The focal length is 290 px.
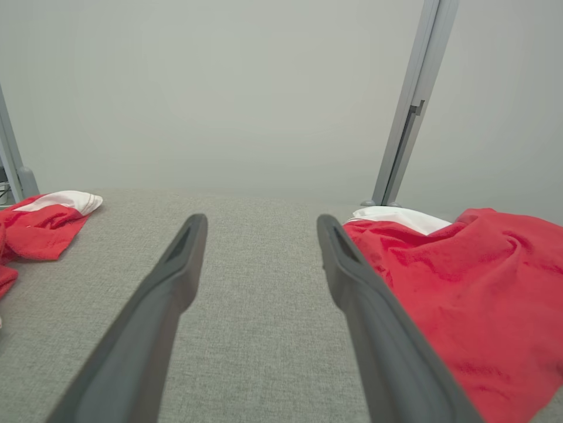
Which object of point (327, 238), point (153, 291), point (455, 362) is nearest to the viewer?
point (153, 291)

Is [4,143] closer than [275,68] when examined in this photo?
No

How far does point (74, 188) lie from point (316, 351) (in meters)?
0.874

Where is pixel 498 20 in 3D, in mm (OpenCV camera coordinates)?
(449, -393, 574)

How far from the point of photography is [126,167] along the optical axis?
2.511 ft

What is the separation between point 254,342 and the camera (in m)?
0.231

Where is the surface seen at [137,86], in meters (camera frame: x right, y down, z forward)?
(-0.345, -0.300, 0.660)

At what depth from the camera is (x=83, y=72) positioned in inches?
25.46

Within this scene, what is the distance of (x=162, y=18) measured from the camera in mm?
588

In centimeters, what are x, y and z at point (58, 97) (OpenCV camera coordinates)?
(-56.1, -28.6, 67.8)

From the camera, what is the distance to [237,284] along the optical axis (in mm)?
282

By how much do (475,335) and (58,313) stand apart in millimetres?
327

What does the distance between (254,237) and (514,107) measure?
0.698m

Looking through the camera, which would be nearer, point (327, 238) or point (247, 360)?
point (327, 238)

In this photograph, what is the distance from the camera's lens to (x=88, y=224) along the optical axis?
1.172 ft

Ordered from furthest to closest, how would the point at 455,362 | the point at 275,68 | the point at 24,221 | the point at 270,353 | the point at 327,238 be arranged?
the point at 275,68 → the point at 24,221 → the point at 270,353 → the point at 455,362 → the point at 327,238

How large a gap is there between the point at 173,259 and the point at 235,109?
0.657 metres

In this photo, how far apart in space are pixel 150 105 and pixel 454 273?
2.319ft

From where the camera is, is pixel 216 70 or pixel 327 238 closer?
pixel 327 238

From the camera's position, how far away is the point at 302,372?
0.702ft

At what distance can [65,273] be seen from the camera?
0.276m

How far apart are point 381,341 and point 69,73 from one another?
0.870 metres

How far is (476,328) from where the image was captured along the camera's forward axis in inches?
8.34
